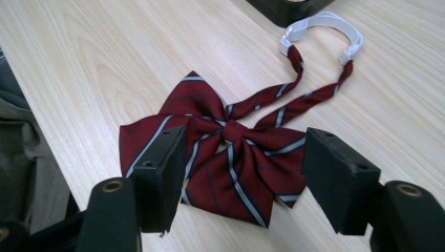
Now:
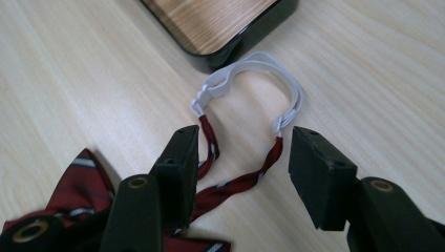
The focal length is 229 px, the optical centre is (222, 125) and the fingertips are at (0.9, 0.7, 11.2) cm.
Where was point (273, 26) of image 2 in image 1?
out of view
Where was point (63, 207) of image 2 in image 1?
[172, 113]
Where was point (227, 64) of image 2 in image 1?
[303, 18]
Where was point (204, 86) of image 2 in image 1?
[290, 29]
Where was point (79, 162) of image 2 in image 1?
[189, 78]
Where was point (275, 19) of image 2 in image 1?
out of view
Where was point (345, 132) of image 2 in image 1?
[393, 66]
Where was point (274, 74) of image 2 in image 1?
[336, 28]
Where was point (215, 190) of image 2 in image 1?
[304, 98]
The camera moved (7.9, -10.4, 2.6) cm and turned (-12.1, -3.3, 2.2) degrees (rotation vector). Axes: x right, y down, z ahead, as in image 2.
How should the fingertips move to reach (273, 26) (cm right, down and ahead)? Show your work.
In image 1: out of view, so can't triangulate
Depth ≈ 16.1 cm
Right of the camera = (x − centre x) × depth ÷ focal length = (273 − 222) × 16.1 ÷ 229 = 3.6 cm
Down from the camera = (y − centre y) × depth ÷ focal length = (26 − 125) × 16.1 ÷ 229 = -7.0 cm
From the fingertips = (right, down, depth) − fingertips = (3.6, -7.0, 16.1) − (0.9, 0.7, 11.2) = (2.7, -7.7, 4.9) cm
Would closing now pinch that exact spot? no
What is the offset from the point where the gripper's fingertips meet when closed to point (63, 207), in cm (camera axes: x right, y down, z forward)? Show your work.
In image 1: (172, 113)
Lens distortion: small
With the camera's turn undone = (172, 113) rotated by (12.1, 3.3, -2.2) degrees = (183, 65)
Parallax in y = 65 − 207 = -142 px
Pixels from centre = 65 − 125 = -60 px
Depth = (focal length × move down − pixels from centre × move ahead) ÷ parallax = (229 × (-10.4) − (-60) × 2.6) ÷ (-142) = (-2381.6 − (-156)) ÷ (-142) = -2225.6 ÷ (-142) = 15.7 cm
Right of the camera = (x − centre x) × depth ÷ focal length = (63 − 222) × 15.7 ÷ 229 = -10.9 cm
Down from the camera = (y − centre y) × depth ÷ focal length = (207 − 125) × 15.7 ÷ 229 = 5.6 cm
From the fingertips = (right, down, depth) − fingertips = (-10.9, 5.6, 15.7) − (0.9, 0.7, 11.2) = (-11.8, 4.9, 4.5) cm
Would closing now pinch that exact spot? no
